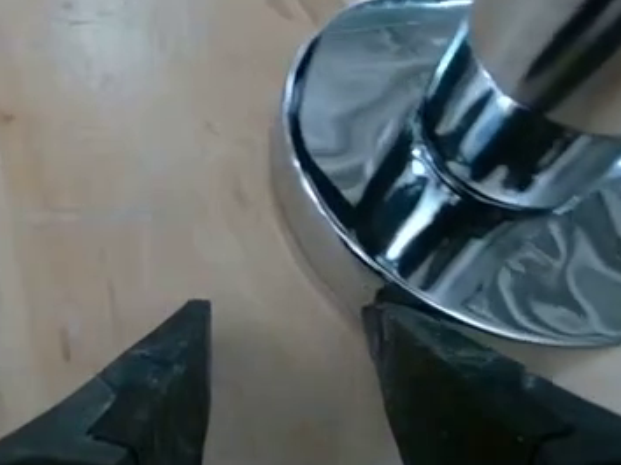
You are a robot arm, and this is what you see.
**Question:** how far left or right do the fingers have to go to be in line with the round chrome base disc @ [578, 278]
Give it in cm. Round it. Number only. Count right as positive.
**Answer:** 6

